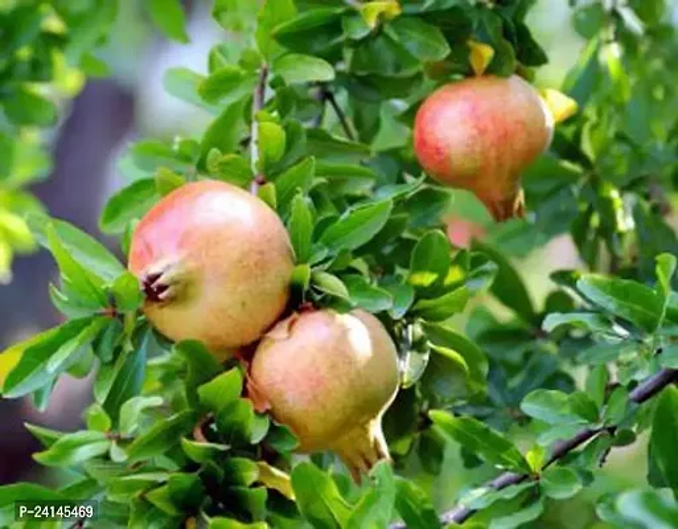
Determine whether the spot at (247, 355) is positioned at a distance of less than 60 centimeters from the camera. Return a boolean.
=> false
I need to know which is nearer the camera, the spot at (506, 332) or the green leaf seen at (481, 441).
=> the green leaf seen at (481, 441)
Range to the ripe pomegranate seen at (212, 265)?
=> about 98.2 centimeters
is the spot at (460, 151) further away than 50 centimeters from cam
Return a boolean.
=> true
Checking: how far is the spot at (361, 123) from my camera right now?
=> about 126.1 centimeters
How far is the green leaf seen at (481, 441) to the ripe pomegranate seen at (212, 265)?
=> about 15.5 centimeters
